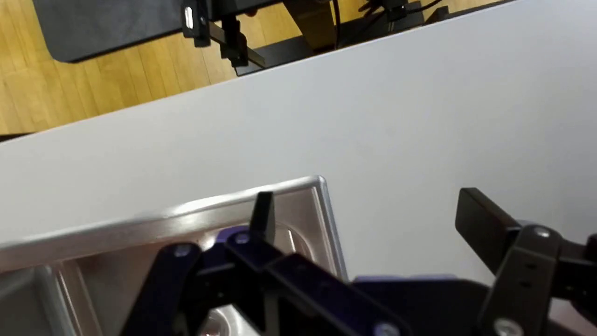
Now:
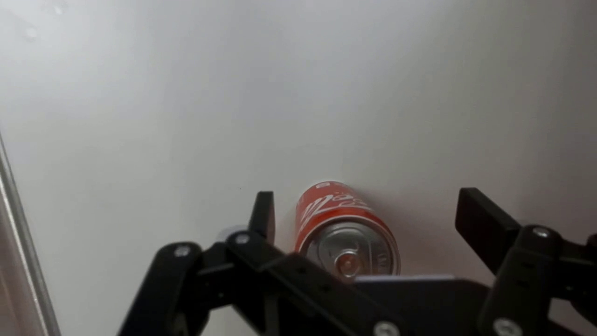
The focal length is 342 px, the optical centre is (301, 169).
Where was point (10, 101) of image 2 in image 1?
[347, 224]
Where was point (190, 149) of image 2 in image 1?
hidden
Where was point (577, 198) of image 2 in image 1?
out of view
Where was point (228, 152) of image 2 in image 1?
hidden
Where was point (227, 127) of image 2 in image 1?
hidden
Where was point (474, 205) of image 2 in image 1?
on the gripper
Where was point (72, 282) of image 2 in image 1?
out of view
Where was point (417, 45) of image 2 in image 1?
out of view
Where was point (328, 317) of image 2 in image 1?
on the gripper
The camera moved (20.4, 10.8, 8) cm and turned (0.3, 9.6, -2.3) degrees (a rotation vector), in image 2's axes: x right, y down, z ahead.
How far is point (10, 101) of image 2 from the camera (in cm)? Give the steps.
Match in image 1: (347, 224)
Lens distortion: small
Without the rotation = (347, 224) rotated by (-0.3, -9.6, 2.3) degrees = (287, 226)
Disparity in x = 287 - 10 = 277 px
Pixels from centre = 287 - 301 = -14 px
Depth = (focal length * move right - pixels from centre * move ahead) / disparity = (342 * 20.4 - (-14) * 8) / 277 = (6976.8 - (-112)) / 277 = 7088.8 / 277 = 25.6 cm
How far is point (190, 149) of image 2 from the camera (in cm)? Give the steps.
Match in image 1: hidden, so can't triangulate
Estimated depth: about 26.6 cm
